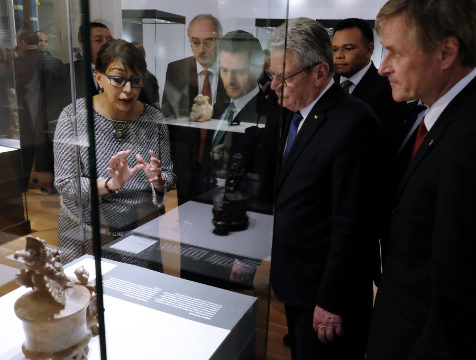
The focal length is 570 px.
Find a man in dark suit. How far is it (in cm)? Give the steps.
Pixel: (368, 90)
Edges: (351, 18), (376, 282)
Apparent span = sqrt((376 - 351)^2 + (282 - 18)^2) = 265 px
True span: about 116.0 cm
Depth = focal length * true span / apparent span = 570 * 116.0 / 265 = 249.5 cm
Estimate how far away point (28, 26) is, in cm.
91.8
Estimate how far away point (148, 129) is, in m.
1.264
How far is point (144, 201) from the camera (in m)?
1.315
